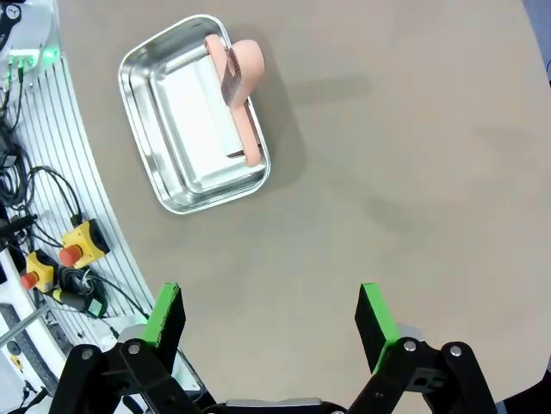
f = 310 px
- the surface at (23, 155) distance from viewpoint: 0.575 metres
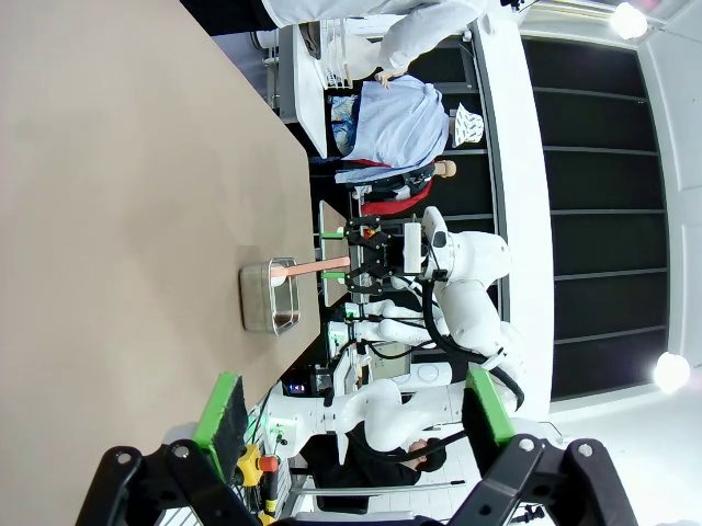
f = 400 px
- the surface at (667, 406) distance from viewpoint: 3.758 metres
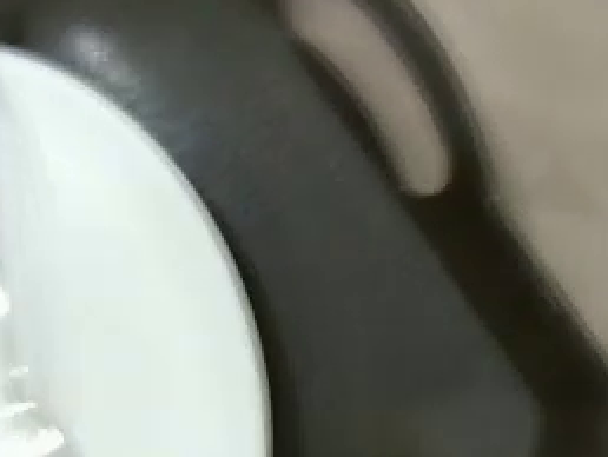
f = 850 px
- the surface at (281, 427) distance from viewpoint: 0.258 metres
